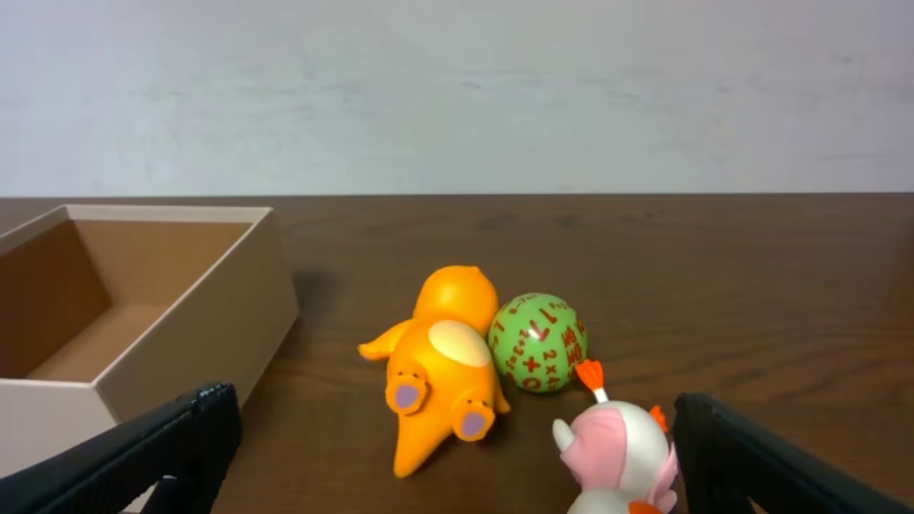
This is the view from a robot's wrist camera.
Operator: distance from fingertips to the orange plush near (444,367)? Measure in millimetres. Say it as you would aloud.
Robot: one hundred fifty-two millimetres
Operator: which way to nudge the arm for the green ball near (539,343), left or right
Robot: right
Operator: I need the approach-axis distance from the fingertips to the green ball near (539,343). Measure in millimetres. Say it as you would aloud.
Robot: one hundred sixty-three millimetres
